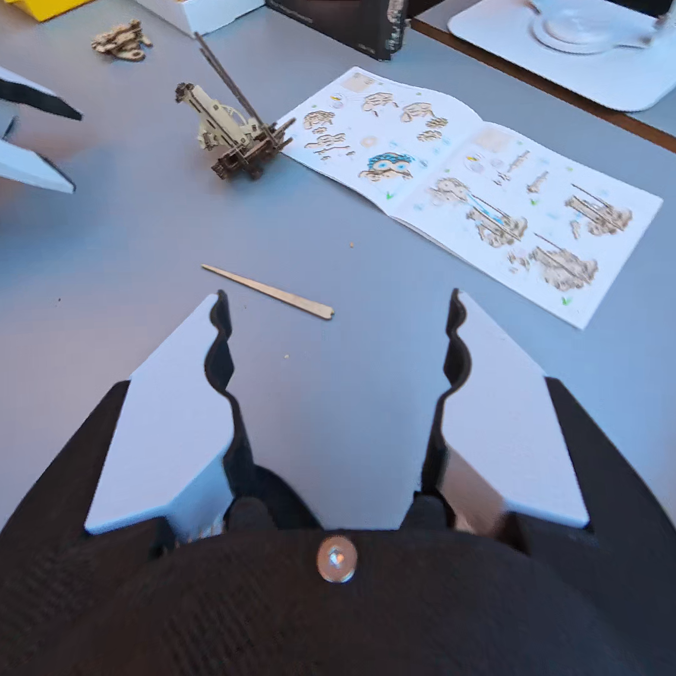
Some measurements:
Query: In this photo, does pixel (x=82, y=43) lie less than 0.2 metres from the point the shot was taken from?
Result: No
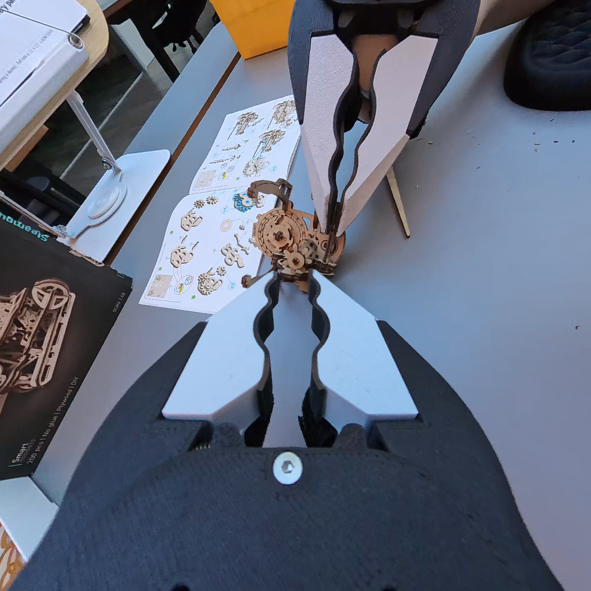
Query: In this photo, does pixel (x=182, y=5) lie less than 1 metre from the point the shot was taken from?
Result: No
